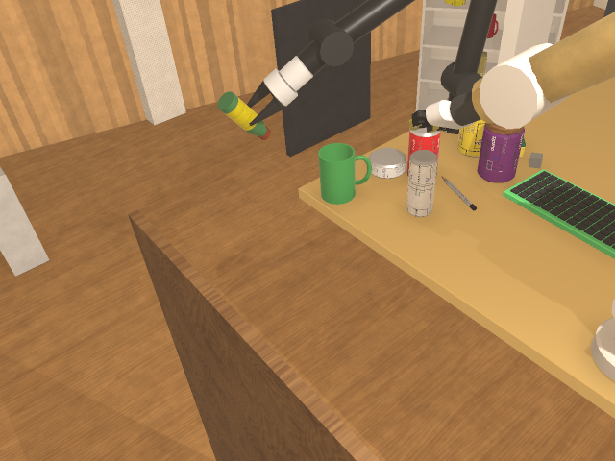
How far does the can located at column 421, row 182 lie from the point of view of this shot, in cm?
105.6
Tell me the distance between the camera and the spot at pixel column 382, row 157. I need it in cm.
123.1
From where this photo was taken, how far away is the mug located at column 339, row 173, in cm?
111.6
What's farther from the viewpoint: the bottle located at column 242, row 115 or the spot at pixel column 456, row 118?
bottle located at column 242, row 115
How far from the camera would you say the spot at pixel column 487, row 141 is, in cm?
113.7
